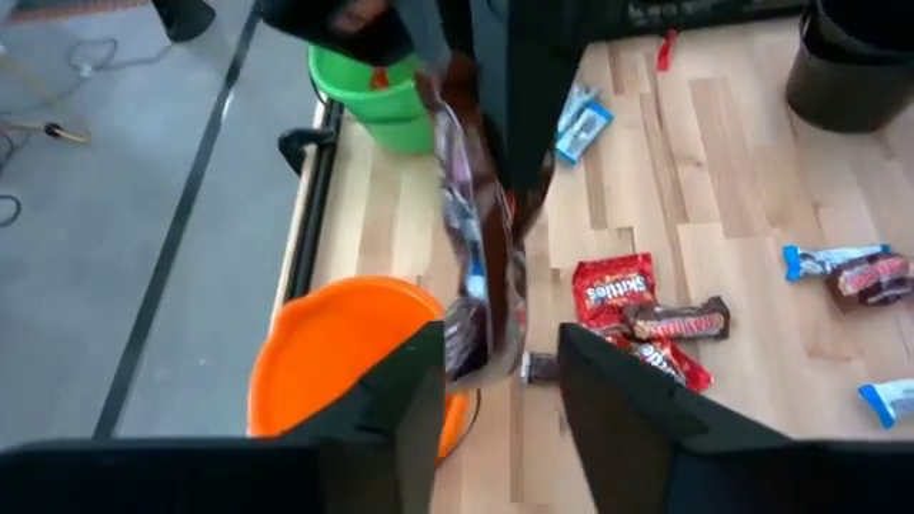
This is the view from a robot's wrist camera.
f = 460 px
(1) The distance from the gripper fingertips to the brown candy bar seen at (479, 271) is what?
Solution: 0.7 inches
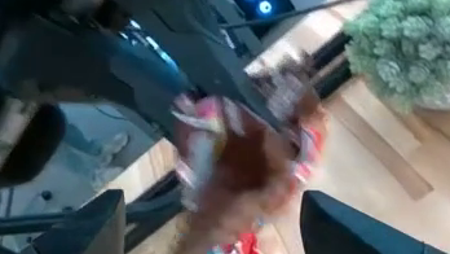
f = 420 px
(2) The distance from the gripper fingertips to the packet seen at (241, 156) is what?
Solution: 0.6 inches
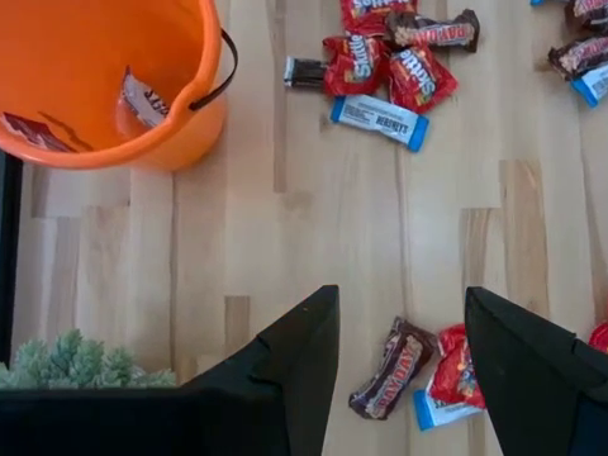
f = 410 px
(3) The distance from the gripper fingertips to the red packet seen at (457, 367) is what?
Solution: 10.8 inches
